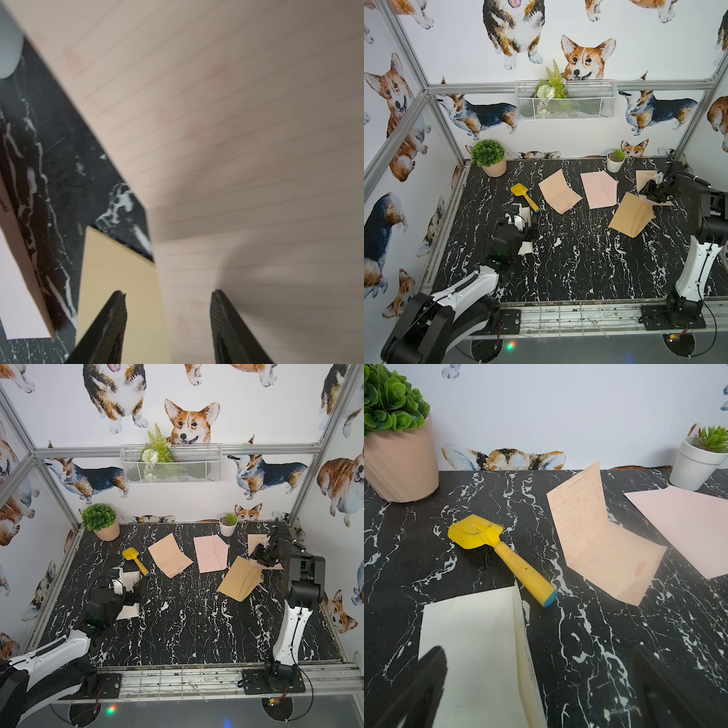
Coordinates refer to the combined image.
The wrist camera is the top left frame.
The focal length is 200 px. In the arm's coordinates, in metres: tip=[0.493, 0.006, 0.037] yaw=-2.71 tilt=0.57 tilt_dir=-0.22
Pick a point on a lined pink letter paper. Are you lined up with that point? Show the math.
Lined pink letter paper: pixel (296, 141)
Spot straight below the gripper: (185, 278)
Gap right in the picture: about 0.046 m
Gap up in the picture: about 0.067 m
Picture right, in the arm's axes = (cos(yaw), sin(yaw)) = (cos(-2.71), sin(-2.71)) = (-0.908, -0.418)
Picture up, in the arm's axes = (-sin(yaw), cos(yaw)) = (0.418, -0.908)
Move = gap right * picture right + gap up * picture up = 0.046 * (-0.908, -0.418) + 0.067 * (0.418, -0.908) = (-0.014, -0.080) m
New position = tip + move = (0.493, 0.006) + (-0.014, -0.080) = (0.479, -0.074) m
Distance to move = sqrt((-0.014)^2 + (-0.080)^2) = 0.081 m
Lined up (within 0.02 m)? 0.081 >= 0.02, so no
